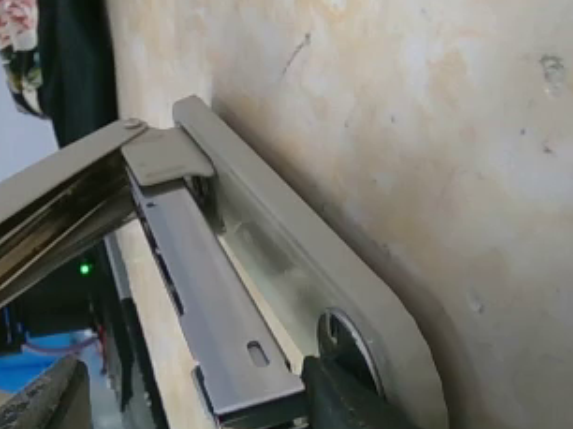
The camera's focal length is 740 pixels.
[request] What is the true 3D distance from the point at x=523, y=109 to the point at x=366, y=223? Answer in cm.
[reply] 5.2 cm.
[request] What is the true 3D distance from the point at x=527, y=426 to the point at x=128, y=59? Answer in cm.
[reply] 31.1 cm.
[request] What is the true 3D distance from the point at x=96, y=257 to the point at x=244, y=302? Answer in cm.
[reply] 43.4 cm.
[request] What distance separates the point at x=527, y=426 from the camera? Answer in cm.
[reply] 11.0 cm.
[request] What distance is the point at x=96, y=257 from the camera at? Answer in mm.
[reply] 568 mm.
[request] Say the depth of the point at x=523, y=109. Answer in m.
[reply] 0.104 m.
